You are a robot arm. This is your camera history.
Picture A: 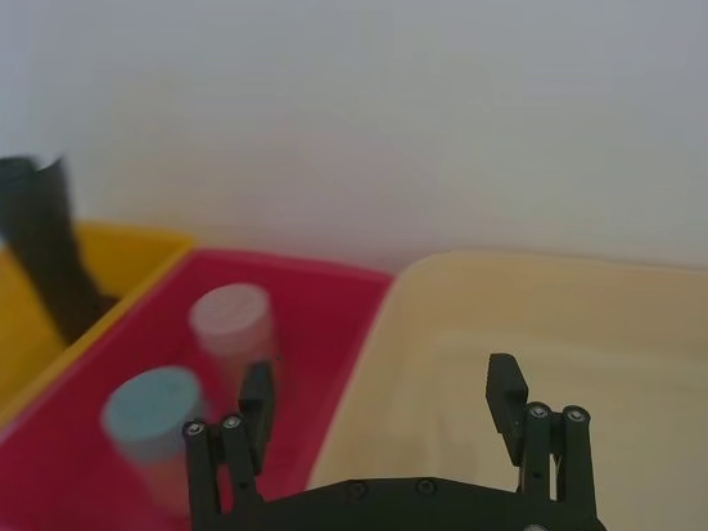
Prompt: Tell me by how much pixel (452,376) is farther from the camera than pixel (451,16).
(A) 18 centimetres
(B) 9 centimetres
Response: (B)

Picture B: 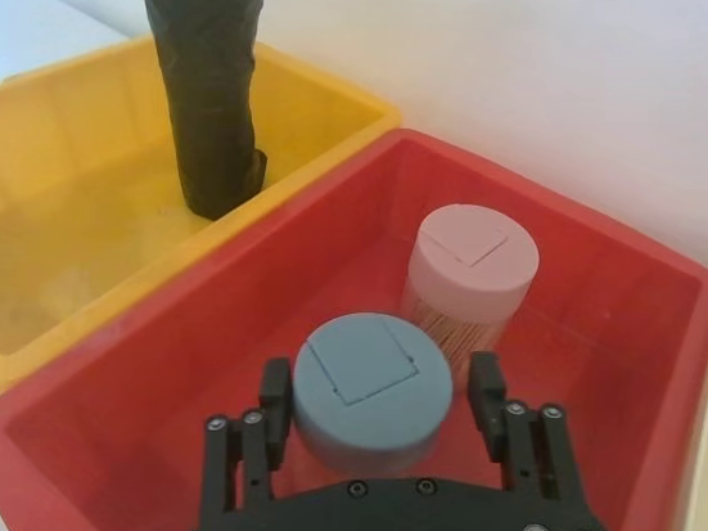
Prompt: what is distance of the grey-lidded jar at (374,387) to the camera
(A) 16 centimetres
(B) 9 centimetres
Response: (A)

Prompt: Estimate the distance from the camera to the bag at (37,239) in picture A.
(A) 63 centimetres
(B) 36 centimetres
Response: (B)

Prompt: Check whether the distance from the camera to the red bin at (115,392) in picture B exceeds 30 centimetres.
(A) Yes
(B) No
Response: (B)

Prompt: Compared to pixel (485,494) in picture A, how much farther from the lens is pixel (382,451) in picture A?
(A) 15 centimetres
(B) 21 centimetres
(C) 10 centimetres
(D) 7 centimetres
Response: (B)

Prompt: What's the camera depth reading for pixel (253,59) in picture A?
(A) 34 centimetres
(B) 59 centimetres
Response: (A)

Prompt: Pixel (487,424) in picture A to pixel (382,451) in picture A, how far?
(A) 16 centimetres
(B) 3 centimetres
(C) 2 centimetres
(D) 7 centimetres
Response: (D)

